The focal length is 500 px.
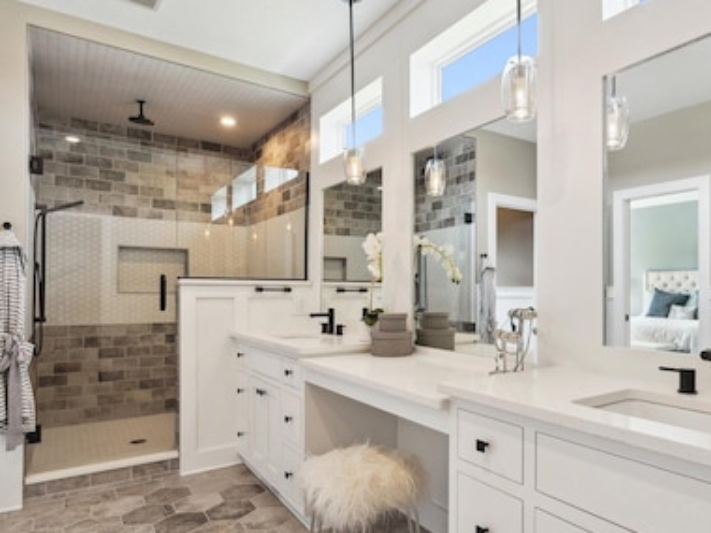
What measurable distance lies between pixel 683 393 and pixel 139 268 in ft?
15.7

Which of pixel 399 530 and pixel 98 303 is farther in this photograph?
pixel 98 303

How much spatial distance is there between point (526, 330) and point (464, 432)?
653 mm

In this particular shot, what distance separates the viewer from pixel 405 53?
2.87 metres

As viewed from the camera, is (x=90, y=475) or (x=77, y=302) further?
(x=77, y=302)

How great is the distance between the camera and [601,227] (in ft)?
5.51

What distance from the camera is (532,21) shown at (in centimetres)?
211

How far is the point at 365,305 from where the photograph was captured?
3.28 m

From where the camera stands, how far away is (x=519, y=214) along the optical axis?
204 centimetres

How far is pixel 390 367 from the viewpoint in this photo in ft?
7.55

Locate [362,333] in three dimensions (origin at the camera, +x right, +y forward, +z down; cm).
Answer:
(7, 336, 46)

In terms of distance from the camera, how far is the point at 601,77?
1.71 meters

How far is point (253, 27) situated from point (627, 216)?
2681 mm

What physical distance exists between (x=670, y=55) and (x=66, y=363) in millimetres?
5064

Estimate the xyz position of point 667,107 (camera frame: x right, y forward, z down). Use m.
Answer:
(1.01, 1.52, -0.51)

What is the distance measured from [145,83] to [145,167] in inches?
47.8

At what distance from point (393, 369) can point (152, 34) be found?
2.80 metres

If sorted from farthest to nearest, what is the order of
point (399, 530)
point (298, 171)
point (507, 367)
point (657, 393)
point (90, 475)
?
point (298, 171) > point (90, 475) > point (399, 530) > point (507, 367) > point (657, 393)

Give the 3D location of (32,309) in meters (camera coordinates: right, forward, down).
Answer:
(-2.13, 3.79, 0.31)

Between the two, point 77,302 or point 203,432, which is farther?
point 77,302

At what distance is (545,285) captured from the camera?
1.90m

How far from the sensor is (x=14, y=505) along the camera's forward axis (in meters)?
3.08

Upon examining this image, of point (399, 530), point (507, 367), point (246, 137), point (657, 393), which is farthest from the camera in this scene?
point (246, 137)
